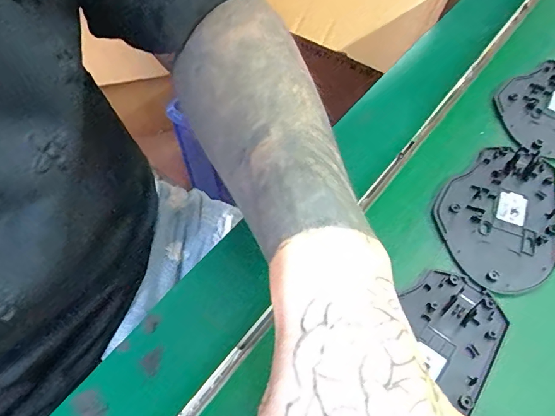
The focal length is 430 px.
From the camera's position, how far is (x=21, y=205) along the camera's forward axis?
0.21 metres

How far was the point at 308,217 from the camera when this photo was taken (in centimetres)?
16.8

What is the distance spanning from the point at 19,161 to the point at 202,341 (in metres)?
0.13

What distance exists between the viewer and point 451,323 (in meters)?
0.23

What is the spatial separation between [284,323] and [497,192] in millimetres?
202

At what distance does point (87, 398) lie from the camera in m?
0.21

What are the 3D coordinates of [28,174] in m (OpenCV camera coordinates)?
(-0.118, -0.016, 0.206)

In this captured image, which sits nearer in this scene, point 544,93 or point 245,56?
point 245,56

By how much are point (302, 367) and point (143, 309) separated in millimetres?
239

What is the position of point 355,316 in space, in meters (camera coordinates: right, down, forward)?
(0.027, 0.037, 0.147)

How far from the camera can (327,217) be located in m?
0.17

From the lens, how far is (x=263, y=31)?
0.25 meters

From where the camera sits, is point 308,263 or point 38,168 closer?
point 308,263

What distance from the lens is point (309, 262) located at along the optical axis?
0.16m

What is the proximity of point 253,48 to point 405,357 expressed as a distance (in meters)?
0.17

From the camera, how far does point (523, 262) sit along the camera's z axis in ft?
0.83

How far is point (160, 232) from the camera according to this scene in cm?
40.3

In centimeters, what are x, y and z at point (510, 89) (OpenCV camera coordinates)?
(18.4, -9.3, 33.2)

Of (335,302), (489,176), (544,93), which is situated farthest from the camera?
(544,93)

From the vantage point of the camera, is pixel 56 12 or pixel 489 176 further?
pixel 489 176

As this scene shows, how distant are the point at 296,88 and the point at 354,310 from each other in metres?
0.12

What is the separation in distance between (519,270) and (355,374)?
16.3cm

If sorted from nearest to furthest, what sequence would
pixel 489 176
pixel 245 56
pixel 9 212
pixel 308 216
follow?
pixel 308 216
pixel 9 212
pixel 245 56
pixel 489 176
